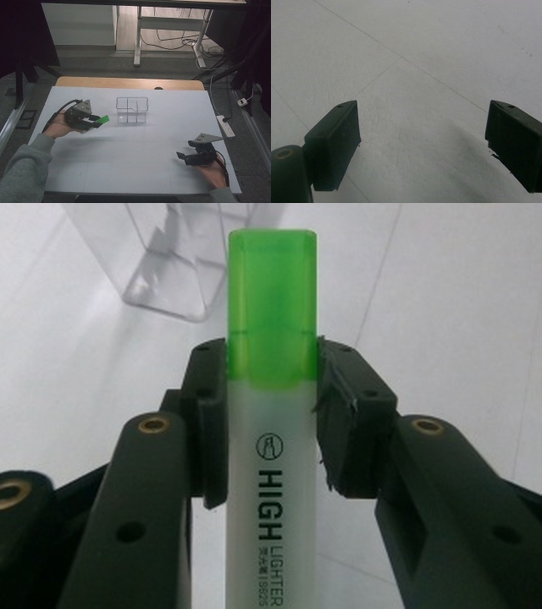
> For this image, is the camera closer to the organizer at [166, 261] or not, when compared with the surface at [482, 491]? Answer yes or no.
no
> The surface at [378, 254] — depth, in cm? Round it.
24 cm from the camera.
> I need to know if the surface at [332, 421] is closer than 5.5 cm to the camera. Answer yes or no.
no
